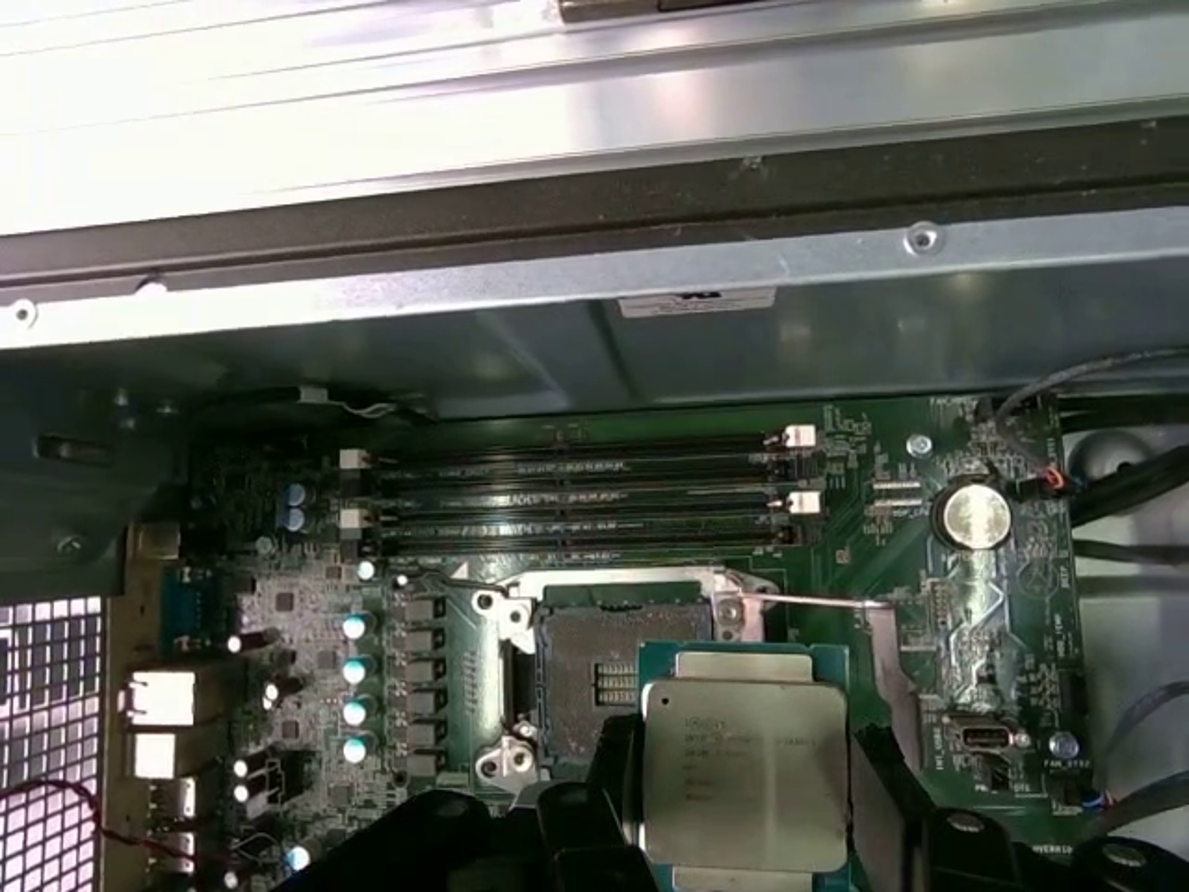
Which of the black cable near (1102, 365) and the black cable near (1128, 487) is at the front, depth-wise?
black cable near (1102, 365)
